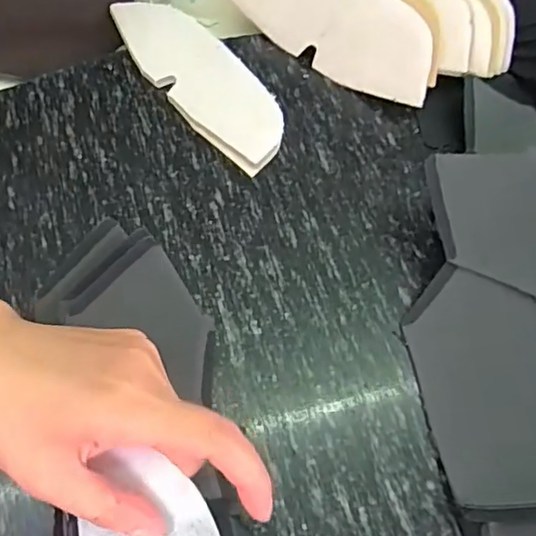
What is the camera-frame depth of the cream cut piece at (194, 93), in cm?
38.8
